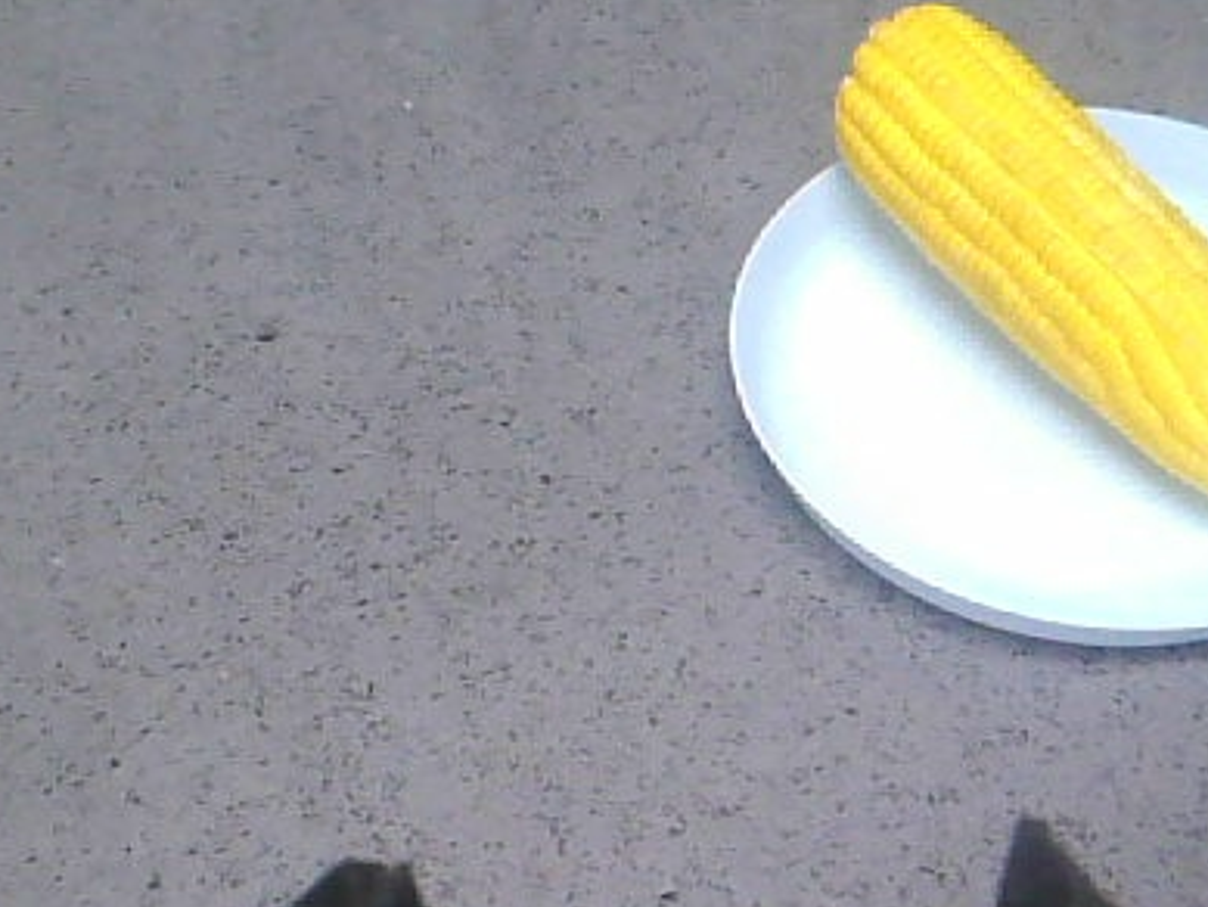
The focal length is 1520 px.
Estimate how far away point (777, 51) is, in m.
0.48
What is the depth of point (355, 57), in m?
0.48
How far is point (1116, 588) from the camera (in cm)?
35.8
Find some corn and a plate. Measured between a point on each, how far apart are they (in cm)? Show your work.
Corn: pixel (992, 166), depth ≈ 37.4 cm
Plate: pixel (914, 430), depth ≈ 38.8 cm
Gap in the image plane ≈ 6.5 cm
Depth gap = 38.8 - 37.4 = 1.4 cm
Distance = sqrt(gap in the image plane^2 + depth gap^2) = sqrt(6.5^2 + 1.4^2) = 6.6 cm
